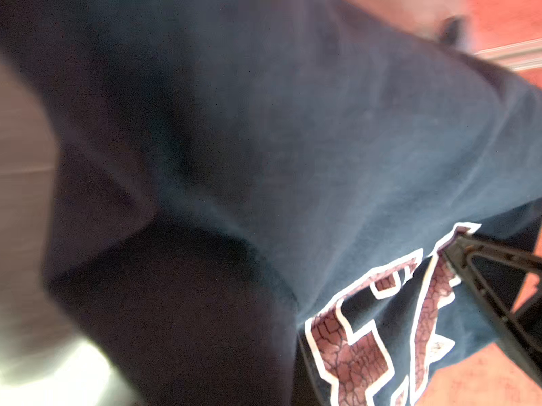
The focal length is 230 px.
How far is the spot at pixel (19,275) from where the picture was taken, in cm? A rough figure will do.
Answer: 7 centimeters.
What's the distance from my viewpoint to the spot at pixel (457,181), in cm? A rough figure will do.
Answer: 9 centimeters.
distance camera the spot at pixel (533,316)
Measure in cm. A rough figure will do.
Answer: 14 centimeters.
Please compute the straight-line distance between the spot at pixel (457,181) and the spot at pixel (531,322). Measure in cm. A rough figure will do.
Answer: 12 centimeters.
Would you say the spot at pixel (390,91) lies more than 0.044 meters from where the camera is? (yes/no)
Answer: Yes.
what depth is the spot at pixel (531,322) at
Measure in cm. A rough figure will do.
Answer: 14 centimeters.
